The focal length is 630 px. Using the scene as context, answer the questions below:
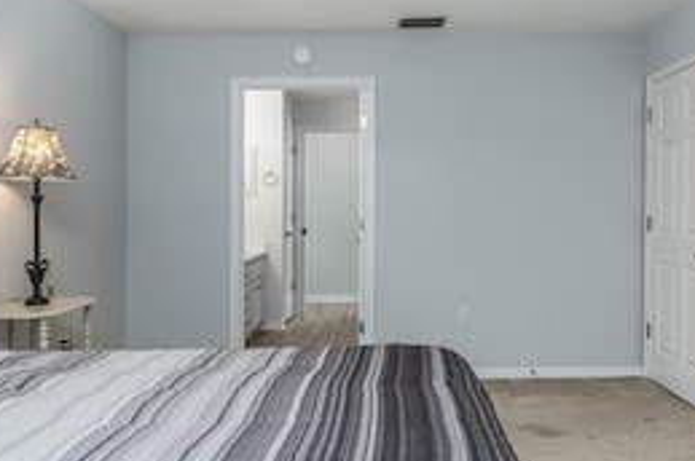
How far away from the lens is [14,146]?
2869 millimetres

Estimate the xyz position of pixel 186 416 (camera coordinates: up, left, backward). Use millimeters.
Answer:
(-443, 383, -1623)

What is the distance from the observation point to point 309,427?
1.54 m

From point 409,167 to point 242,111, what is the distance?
124 centimetres

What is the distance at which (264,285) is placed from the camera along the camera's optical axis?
6.03 m

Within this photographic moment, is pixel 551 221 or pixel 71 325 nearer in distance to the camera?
pixel 71 325

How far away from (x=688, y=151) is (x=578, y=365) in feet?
5.47

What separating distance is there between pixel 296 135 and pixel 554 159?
11.0ft

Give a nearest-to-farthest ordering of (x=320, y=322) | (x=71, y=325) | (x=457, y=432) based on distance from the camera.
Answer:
(x=457, y=432) → (x=71, y=325) → (x=320, y=322)

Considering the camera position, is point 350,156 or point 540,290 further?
point 350,156

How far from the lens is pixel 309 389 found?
1844 mm

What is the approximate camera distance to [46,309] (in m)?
2.92

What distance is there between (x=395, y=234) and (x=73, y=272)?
2.03 metres

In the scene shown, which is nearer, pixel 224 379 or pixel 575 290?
pixel 224 379

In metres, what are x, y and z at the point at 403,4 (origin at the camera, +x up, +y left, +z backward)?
(1.38, -0.35, -3.65)

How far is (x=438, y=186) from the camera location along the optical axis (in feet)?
14.4

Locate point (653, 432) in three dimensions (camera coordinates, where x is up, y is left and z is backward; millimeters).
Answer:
(-1026, -1595, -3261)

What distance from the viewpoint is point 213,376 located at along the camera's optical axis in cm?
200

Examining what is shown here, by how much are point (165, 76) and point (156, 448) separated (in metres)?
3.53

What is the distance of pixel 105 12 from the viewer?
3.92 m

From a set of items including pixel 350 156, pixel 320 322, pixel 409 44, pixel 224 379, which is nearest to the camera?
pixel 224 379

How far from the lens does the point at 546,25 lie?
4.05 metres

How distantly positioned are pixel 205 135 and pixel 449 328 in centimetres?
218
